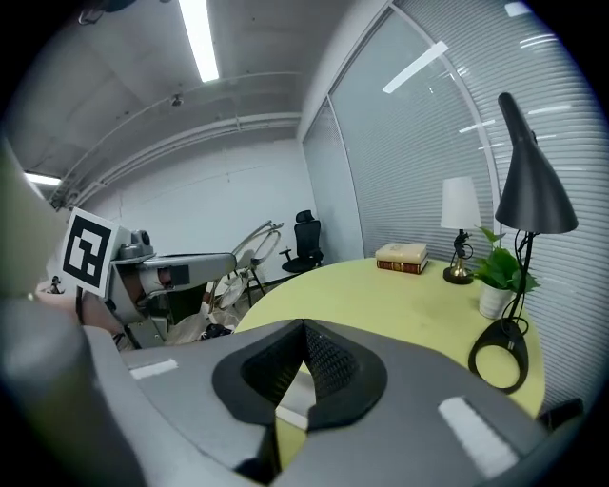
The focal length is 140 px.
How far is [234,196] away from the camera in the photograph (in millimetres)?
2251

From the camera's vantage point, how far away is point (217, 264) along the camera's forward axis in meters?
0.15

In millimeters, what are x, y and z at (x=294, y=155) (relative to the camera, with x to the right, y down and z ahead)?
(-195, -1620, 2392)

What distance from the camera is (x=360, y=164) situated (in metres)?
1.15

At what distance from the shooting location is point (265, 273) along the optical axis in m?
2.51

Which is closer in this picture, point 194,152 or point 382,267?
point 382,267

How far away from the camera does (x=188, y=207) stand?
2072 millimetres

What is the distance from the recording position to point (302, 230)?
2280 mm

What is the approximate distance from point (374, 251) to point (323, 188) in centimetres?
120.0

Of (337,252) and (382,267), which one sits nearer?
(382,267)

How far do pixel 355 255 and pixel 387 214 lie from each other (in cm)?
69.6

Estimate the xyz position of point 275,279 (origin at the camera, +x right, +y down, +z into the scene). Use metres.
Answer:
(-0.546, 0.657, 2.567)

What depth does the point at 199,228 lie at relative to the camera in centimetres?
215.5

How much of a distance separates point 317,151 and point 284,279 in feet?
7.18

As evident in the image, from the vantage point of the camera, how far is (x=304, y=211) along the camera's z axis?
89.75 inches

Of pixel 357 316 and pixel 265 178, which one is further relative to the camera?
pixel 265 178

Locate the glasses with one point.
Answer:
(249,241)

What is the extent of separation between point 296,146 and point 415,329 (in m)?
2.97
